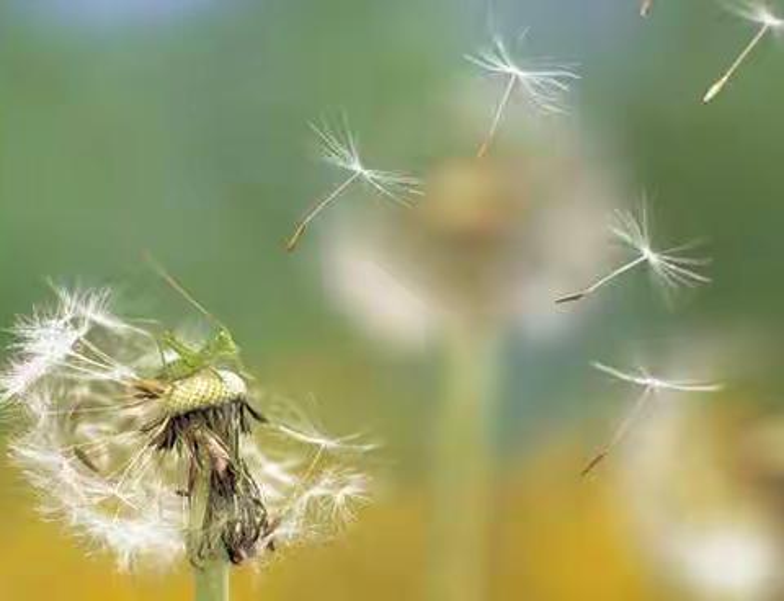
1. Can u tell how long the floating dandelion seed at 645,255 is
(in millimeters) Just the number.
16
2. depth from camera for the floating dandelion seed at 645,255
(in millimeters) Just the number.
257
